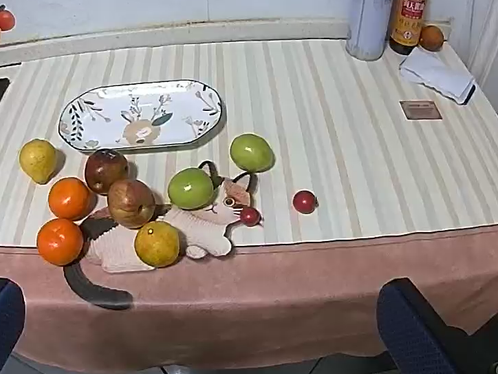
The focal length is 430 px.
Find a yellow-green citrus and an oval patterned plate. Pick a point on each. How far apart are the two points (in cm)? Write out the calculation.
Yellow-green citrus: at (157, 244), depth ≈ 52.5 cm
Oval patterned plate: at (93, 112), depth ≈ 75.7 cm
Gap across the image ≈ 23.7 cm
Depth gap = 75.7 - 52.5 = 23.2 cm
Total distance = √(gap across the image² + depth gap²) = √(23.7² + 23.2²) = 33.2 cm
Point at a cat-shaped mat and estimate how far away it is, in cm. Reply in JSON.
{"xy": [197, 229], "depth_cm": 58.9}
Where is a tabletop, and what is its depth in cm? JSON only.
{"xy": [375, 133], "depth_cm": 68.2}
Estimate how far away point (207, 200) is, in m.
0.59
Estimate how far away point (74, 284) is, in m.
0.54
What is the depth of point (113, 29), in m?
0.88
